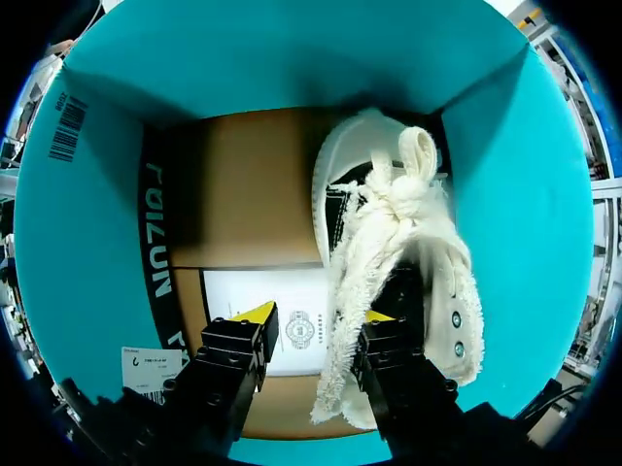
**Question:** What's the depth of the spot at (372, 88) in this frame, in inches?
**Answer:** 5 in, roughly.

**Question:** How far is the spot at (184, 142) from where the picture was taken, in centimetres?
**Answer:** Around 15 cm.

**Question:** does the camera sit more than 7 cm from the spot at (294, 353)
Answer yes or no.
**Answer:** yes

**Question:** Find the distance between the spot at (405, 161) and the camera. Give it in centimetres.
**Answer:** About 9 cm from the camera.

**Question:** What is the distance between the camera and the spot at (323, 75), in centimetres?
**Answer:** About 11 cm.

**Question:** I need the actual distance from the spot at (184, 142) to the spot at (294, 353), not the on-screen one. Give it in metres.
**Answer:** Estimated: 0.22 m.

